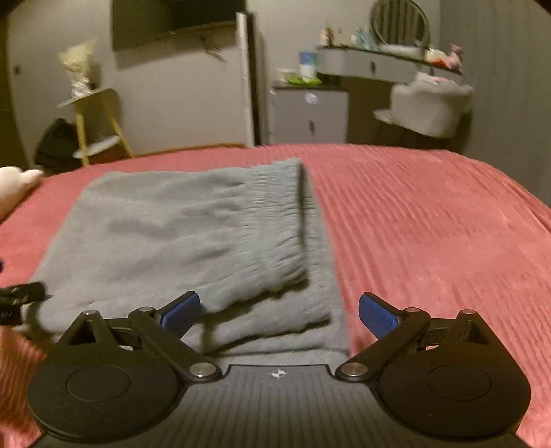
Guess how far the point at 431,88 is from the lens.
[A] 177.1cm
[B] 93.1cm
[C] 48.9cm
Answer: B
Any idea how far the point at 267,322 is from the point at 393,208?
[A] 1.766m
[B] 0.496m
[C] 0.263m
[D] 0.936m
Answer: C
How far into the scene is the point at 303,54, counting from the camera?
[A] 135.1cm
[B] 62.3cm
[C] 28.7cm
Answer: A
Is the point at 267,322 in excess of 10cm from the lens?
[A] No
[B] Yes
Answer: B
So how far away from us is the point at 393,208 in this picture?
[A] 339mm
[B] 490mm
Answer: A
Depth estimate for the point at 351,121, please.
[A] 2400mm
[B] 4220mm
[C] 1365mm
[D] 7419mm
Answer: C
